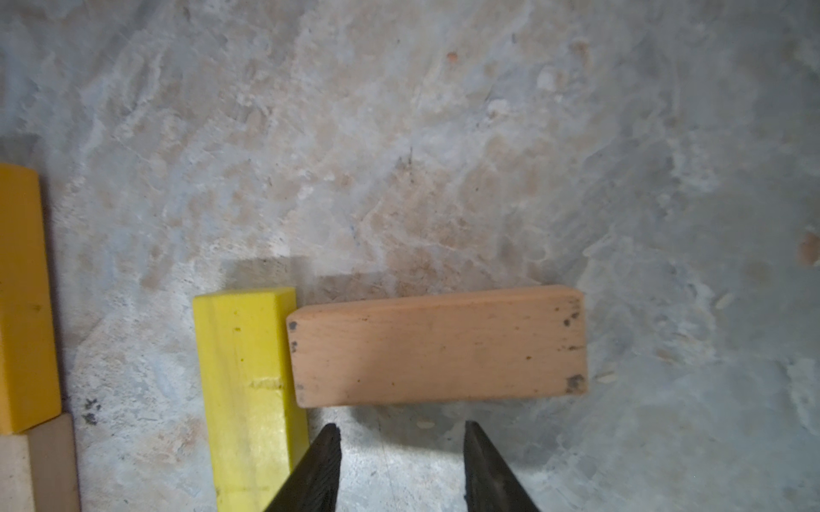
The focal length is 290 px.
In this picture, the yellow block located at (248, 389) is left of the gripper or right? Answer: left
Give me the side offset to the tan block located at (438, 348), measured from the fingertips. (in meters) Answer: right: 0.012
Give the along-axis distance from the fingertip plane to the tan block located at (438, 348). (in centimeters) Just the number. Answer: 0.7
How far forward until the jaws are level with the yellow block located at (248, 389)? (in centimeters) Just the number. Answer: 0.6
